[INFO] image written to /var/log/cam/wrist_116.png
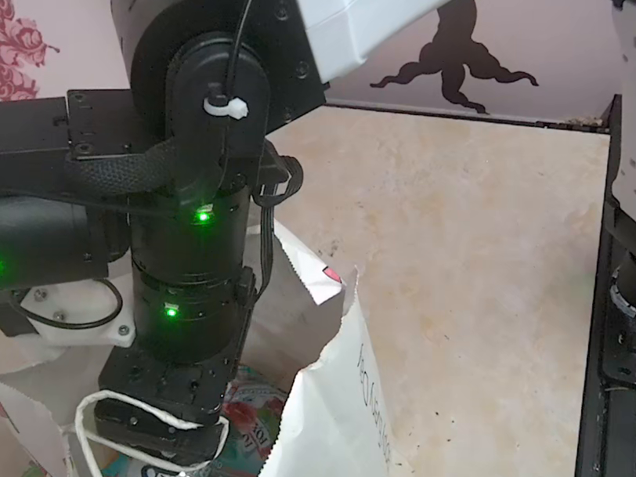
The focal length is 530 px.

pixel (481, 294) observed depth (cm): 58
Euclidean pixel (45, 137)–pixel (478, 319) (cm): 47
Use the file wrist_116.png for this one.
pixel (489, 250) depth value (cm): 62
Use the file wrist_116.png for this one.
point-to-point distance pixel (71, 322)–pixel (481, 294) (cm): 43
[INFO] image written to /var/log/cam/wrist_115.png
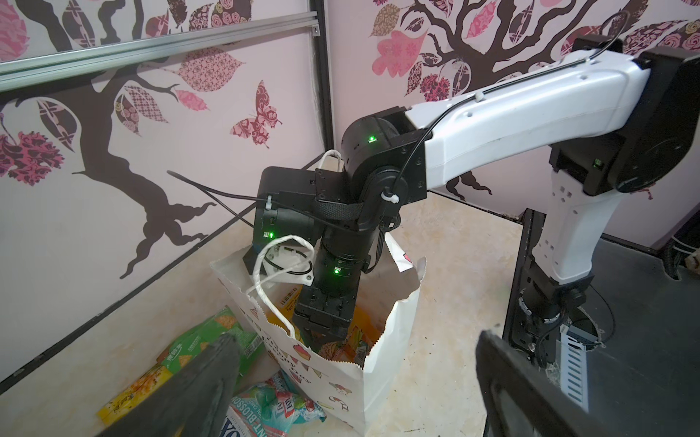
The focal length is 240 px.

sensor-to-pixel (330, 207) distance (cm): 22
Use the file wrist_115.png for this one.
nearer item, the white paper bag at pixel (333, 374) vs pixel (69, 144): white paper bag at pixel (333, 374)
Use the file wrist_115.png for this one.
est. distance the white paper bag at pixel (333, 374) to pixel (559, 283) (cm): 38
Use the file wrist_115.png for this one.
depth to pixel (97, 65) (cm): 40
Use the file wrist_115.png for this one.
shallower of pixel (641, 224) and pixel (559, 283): pixel (559, 283)
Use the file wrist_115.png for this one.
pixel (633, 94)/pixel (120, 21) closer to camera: pixel (633, 94)
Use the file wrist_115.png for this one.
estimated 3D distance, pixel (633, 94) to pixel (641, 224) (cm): 62
